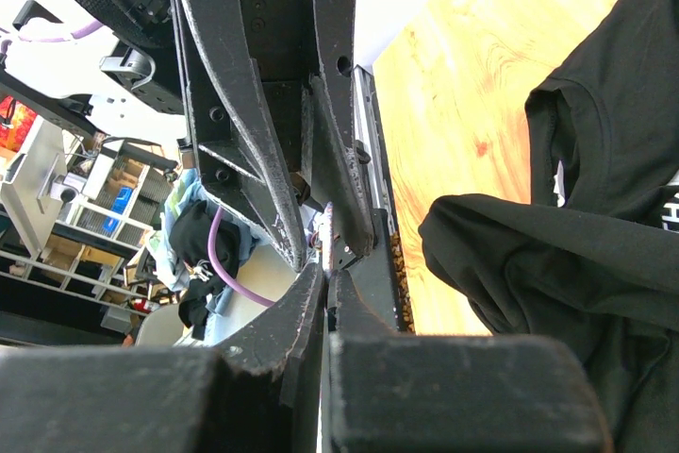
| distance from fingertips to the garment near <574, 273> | 14 cm |
